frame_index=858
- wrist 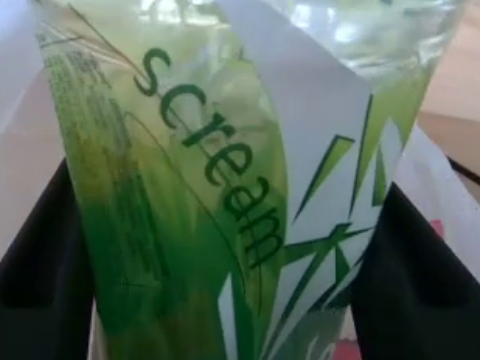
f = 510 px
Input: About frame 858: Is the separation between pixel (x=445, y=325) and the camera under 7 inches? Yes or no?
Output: yes
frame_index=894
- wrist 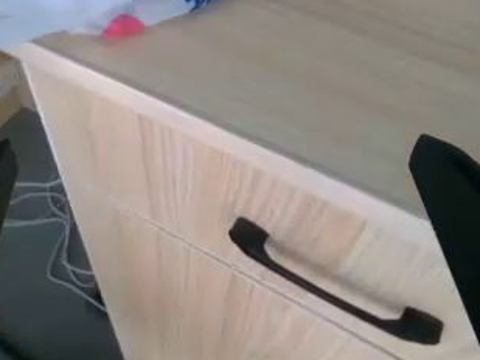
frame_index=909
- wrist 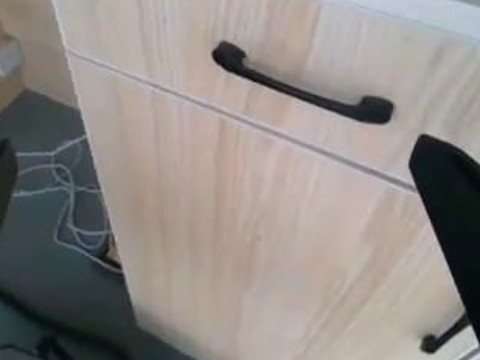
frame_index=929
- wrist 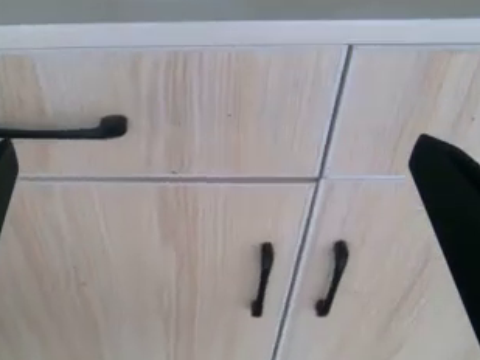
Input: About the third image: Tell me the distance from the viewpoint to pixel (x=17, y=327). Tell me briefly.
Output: Around 45.3 inches.
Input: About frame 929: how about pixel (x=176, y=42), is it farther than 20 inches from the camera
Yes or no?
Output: no
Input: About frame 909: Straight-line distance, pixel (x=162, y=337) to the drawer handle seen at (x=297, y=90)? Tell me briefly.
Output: Around 38.0 inches, point to point.
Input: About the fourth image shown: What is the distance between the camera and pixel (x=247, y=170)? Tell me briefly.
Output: Depth: 19.2 inches.
